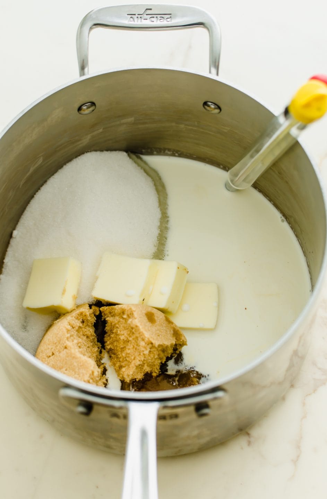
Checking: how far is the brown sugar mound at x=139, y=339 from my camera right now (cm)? approximately 53.2 cm
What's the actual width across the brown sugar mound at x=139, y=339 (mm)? approximately 52 mm
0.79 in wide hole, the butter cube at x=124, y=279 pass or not no
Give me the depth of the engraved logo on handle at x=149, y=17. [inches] approximately 21.6 in
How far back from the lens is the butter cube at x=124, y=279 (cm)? approximately 56.8 cm
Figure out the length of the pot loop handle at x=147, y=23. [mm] approximately 94 mm
